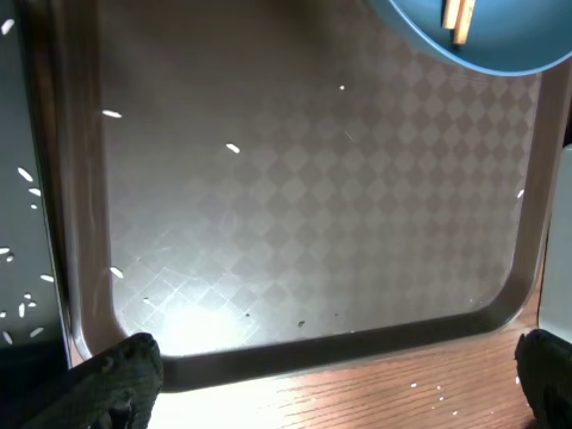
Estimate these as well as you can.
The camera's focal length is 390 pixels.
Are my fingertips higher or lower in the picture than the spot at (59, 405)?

Higher

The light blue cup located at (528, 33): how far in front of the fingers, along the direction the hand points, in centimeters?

Approximately 18.5 cm

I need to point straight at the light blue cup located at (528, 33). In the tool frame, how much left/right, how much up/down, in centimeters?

Right by 11.6 cm, up by 6.8 cm

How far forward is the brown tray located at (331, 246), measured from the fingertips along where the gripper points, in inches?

Approximately 5.1 in

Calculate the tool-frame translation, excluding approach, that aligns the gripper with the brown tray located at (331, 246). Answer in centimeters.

Left by 0.2 cm, down by 4.7 cm

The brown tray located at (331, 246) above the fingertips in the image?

Yes

